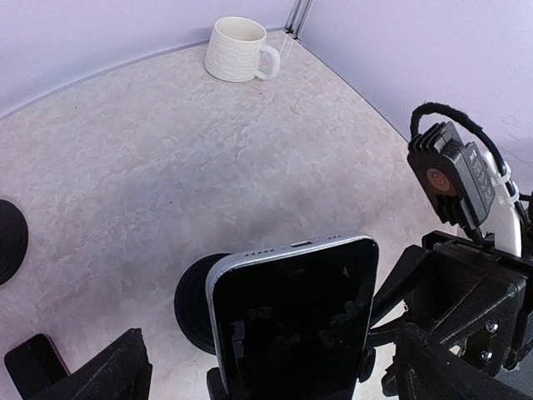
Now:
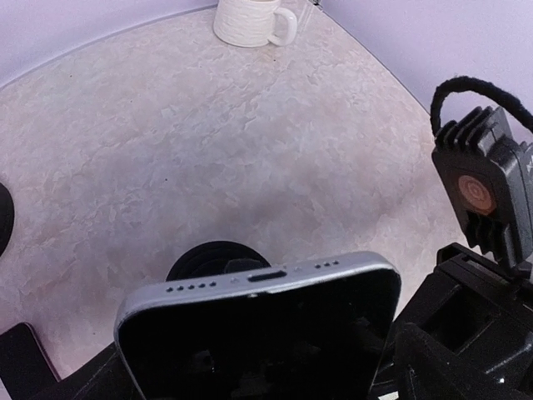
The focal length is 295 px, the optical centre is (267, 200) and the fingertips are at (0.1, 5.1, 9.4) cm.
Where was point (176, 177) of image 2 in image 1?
[179, 199]
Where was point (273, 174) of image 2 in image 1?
[265, 195]
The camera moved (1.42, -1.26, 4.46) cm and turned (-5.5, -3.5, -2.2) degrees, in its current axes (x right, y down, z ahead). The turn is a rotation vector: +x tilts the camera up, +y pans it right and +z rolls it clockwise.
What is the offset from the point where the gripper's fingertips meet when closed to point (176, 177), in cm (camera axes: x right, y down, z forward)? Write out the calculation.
Same point in image 1: (179, 199)
Lens distortion: small
Without the rotation = (179, 199) rotated by (5.5, 3.5, 2.2) degrees = (199, 168)
Parallax in x = 199 − 176 = 23 px
Pixels from centre = 199 − 267 = -68 px
Depth = (focal length × move right − pixels from centre × move ahead) ÷ parallax = (295 × 1.42 − (-68) × 4.46) ÷ 23 = (418.9 − (-303.28)) ÷ 23 = 722.18 ÷ 23 = 31.4 cm
Right of the camera ≈ -10.0 cm
Down from the camera ≈ -2.6 cm
Offset = (right, down, depth) − fingertips = (-10.0, -2.6, 31.4) − (0.1, 5.1, 9.4) = (-10.1, -7.7, 22.0) cm
Between the fingers? no
